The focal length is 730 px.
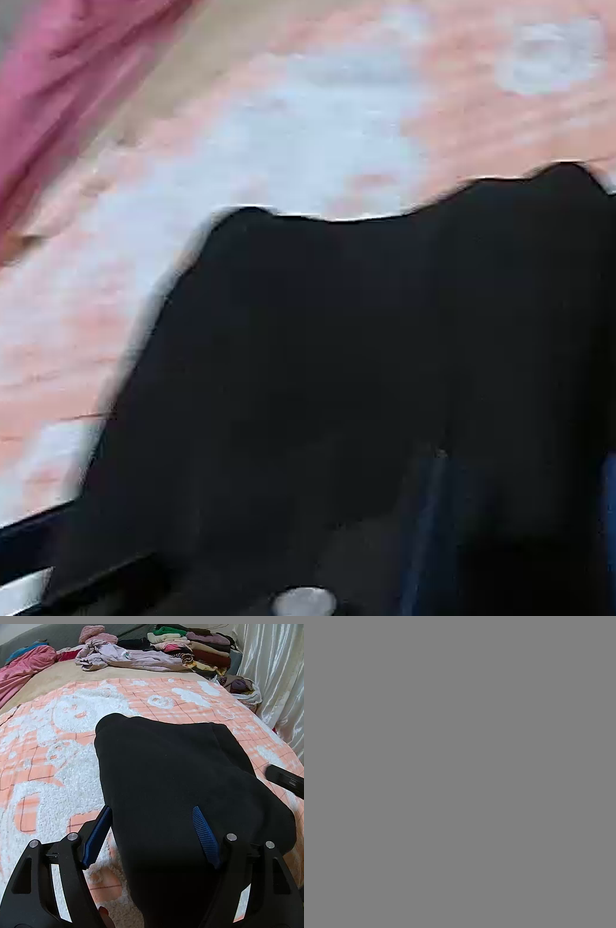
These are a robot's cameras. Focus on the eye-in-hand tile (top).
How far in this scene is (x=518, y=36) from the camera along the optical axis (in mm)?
375

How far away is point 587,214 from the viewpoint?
18.7 cm

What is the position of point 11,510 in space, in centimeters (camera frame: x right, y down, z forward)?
(-17.4, 11.0, 37.4)

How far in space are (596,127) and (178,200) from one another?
314 mm

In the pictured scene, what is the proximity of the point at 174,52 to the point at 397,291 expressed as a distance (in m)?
0.867

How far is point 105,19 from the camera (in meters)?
1.040

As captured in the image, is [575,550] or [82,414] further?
[82,414]

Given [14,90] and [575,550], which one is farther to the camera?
[14,90]

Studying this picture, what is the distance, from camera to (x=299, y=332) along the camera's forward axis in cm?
23.5

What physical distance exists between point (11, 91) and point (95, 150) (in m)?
0.203

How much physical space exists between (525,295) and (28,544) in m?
0.187

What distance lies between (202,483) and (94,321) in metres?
0.276

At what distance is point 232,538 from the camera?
0.604ft

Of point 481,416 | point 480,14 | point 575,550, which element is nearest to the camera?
point 575,550

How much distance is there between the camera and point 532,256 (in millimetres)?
182

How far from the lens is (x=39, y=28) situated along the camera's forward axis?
1.004m

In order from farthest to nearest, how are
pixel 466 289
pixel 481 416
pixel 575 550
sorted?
pixel 466 289 → pixel 481 416 → pixel 575 550

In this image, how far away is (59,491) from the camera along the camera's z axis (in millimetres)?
352

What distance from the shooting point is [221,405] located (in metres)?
0.233

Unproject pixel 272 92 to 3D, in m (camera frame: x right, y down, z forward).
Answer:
(-0.033, -0.160, 0.534)

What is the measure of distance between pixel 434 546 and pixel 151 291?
1.187ft

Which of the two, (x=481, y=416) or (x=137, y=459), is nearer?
(x=481, y=416)

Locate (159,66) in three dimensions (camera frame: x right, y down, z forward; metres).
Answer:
(-0.224, -0.327, 0.967)
